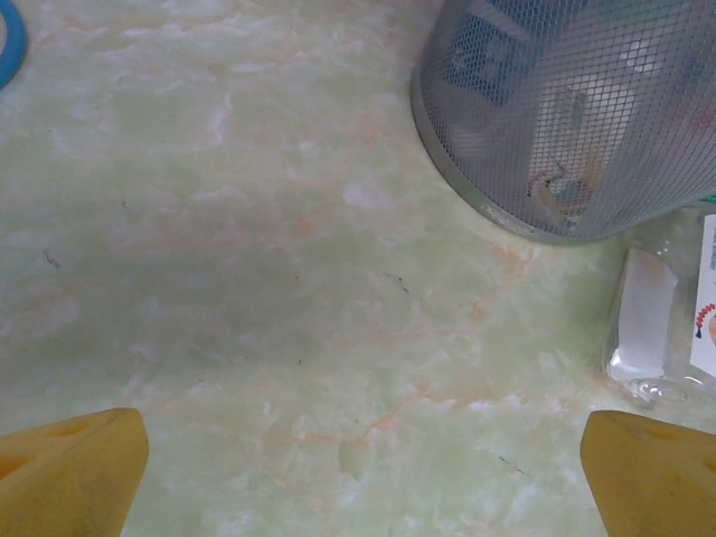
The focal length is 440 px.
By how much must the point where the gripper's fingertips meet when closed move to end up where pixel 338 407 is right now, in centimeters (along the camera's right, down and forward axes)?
(-1.2, 4.5, 13.9)

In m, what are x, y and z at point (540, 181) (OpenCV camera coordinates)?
(0.112, -0.053, 0.269)

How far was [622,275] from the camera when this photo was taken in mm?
317

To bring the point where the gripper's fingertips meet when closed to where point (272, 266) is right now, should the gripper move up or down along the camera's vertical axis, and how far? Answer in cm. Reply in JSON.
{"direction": "up", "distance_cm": 3.1}

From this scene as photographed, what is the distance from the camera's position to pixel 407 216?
0.951 feet

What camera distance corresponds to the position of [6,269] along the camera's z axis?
0.700ft

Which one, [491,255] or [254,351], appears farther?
[491,255]

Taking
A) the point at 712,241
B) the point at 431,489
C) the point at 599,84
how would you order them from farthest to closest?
1. the point at 712,241
2. the point at 431,489
3. the point at 599,84

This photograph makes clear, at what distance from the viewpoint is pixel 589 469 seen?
0.093 m

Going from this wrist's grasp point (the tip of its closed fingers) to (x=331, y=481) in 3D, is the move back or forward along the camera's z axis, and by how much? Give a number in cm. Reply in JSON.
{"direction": "forward", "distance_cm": 12.6}

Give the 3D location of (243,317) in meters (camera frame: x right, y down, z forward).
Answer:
(-0.062, 0.026, 0.237)

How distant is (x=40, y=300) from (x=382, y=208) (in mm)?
194

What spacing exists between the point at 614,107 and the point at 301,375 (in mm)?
208

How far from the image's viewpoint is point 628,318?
0.936ft

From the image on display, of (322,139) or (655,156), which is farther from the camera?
(322,139)

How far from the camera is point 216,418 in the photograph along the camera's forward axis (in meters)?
0.216

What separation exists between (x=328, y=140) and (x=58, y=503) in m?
0.257

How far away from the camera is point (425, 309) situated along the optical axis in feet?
0.886

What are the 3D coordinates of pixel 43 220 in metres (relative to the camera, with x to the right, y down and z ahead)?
(-0.163, -0.024, 0.226)

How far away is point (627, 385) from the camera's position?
28.4 cm

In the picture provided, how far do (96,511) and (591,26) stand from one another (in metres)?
0.258

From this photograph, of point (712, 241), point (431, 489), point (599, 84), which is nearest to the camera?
point (599, 84)

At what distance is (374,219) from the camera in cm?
28.2

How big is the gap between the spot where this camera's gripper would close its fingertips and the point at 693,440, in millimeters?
60

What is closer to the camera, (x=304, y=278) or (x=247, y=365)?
(x=247, y=365)

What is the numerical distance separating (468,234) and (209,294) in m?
0.171

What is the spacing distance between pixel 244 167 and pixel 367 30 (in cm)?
16.2
